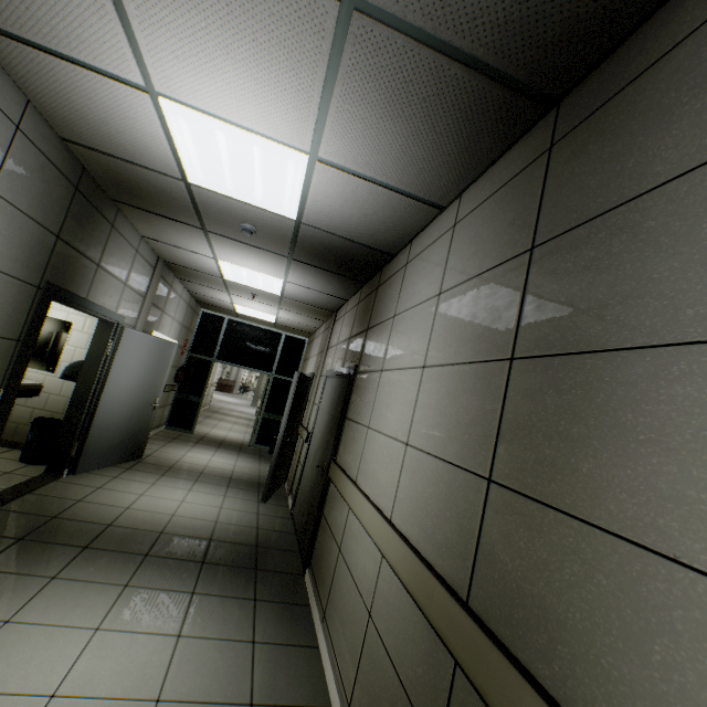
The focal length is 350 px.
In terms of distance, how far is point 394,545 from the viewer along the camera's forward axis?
1.85 metres

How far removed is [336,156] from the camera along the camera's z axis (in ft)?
7.49

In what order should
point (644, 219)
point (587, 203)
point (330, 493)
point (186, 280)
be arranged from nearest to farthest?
point (644, 219) → point (587, 203) → point (330, 493) → point (186, 280)

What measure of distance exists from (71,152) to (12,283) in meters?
1.23

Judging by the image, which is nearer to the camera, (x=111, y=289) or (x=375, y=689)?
(x=375, y=689)

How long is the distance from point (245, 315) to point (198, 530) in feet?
19.5

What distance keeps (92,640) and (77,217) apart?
3.46m

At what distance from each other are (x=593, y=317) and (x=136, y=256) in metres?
5.43

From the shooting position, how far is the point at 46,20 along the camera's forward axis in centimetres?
180

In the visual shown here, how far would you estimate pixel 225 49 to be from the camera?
172 cm

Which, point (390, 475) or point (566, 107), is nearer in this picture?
point (566, 107)

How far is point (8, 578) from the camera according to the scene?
8.27 feet

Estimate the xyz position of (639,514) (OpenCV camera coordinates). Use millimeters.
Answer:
(682, 384, 844)

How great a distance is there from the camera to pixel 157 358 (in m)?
5.75

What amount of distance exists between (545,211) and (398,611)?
1.98 metres

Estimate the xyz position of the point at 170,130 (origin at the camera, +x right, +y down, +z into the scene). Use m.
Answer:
(-1.26, -1.53, 2.44)

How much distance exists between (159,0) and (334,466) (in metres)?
3.33

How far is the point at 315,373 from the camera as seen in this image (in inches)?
271

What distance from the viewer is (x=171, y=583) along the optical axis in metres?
2.91

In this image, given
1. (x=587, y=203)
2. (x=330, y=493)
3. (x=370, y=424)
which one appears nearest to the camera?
(x=587, y=203)

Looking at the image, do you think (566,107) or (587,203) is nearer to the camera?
(587,203)

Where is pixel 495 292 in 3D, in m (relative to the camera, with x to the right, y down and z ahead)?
(0.67, -0.29, 1.68)

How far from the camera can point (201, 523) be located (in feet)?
13.7
